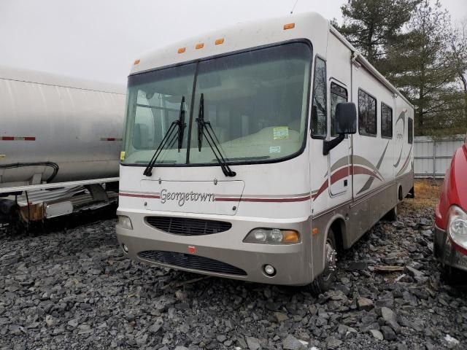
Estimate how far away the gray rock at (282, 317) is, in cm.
356.8
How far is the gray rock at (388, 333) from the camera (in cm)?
312.7
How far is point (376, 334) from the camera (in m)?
3.160
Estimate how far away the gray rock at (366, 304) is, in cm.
361.7
